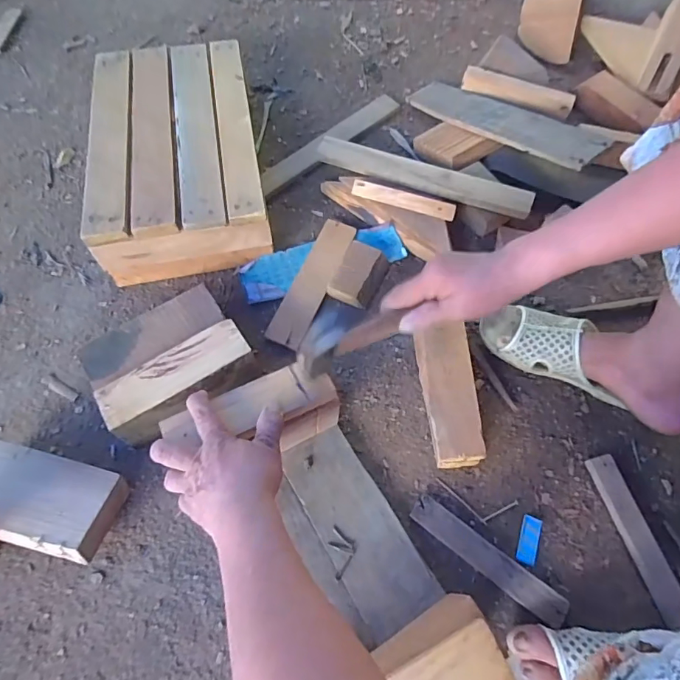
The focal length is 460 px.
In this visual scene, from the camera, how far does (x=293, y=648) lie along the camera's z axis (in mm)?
217

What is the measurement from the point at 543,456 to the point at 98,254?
59.1 cm

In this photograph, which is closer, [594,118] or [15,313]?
[15,313]

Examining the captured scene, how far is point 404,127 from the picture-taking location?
2.613 ft

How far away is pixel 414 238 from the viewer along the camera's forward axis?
653mm

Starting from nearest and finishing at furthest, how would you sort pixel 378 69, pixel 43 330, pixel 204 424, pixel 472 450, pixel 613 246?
pixel 613 246, pixel 204 424, pixel 472 450, pixel 43 330, pixel 378 69

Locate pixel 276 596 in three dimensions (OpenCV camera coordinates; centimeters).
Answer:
(-3.5, 14.0, 25.5)

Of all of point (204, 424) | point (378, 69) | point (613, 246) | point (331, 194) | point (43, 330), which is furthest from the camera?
point (378, 69)

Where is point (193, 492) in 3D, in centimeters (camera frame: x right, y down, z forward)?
(-12.3, 12.8, 38.9)

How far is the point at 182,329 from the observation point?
554 millimetres

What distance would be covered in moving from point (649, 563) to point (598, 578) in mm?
54

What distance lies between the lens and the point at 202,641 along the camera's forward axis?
454 millimetres

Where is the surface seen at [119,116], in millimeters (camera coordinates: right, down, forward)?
(-305, -310, 644)

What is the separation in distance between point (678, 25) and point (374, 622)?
975mm

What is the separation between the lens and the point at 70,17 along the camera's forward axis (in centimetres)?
96.0

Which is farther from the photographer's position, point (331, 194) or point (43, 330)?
point (331, 194)

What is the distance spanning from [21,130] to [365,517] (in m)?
0.856

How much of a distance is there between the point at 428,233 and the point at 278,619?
52.6 centimetres

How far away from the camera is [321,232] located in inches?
26.06

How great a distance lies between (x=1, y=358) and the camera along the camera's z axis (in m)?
0.594

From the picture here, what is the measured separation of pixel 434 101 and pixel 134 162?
487 millimetres

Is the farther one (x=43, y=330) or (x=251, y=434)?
(x=43, y=330)

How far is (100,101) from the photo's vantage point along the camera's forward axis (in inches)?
25.79
